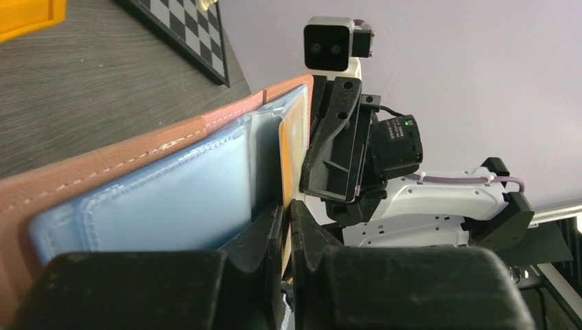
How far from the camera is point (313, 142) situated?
0.201 meters

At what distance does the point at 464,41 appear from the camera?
64.6 centimetres

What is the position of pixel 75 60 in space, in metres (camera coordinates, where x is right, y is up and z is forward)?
(-0.214, 0.104, 0.290)

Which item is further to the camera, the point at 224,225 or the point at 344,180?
the point at 344,180

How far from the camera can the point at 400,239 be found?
0.487 m

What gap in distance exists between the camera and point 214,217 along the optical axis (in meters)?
0.101

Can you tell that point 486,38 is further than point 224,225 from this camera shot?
Yes

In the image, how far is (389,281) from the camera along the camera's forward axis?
3.2 cm

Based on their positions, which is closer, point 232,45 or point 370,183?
point 370,183

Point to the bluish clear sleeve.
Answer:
(171, 199)

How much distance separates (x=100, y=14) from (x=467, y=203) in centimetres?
51.1

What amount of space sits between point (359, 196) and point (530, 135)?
0.612 meters

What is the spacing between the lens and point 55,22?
0.797 feet

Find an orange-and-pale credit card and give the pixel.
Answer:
[292, 137]

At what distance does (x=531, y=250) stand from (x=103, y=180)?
111.9 centimetres

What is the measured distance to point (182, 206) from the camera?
8.6 cm

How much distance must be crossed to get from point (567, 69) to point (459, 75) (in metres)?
0.223

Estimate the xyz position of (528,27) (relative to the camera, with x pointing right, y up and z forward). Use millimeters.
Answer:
(505, 294, 623)

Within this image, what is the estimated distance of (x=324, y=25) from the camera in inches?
9.93
